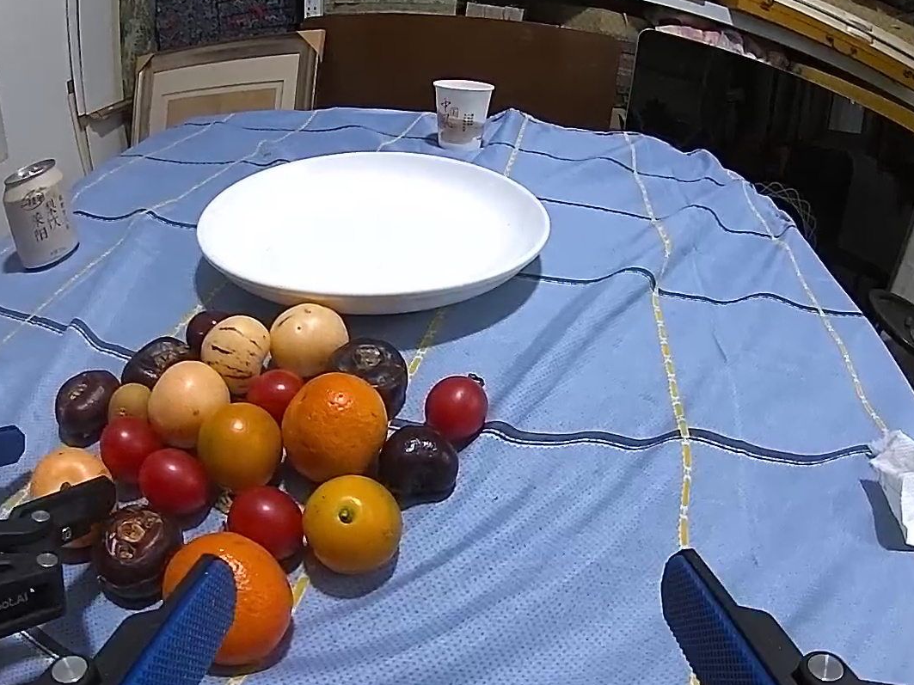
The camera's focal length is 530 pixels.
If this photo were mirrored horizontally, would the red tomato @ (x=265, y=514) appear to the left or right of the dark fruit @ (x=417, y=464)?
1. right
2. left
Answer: 1. right
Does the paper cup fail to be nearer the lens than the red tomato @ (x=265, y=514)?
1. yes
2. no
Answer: 1. yes
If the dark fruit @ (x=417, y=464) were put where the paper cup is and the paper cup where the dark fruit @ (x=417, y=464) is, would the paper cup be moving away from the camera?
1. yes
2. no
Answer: 2. no
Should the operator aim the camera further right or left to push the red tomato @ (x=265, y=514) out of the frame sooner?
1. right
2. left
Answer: 1. right
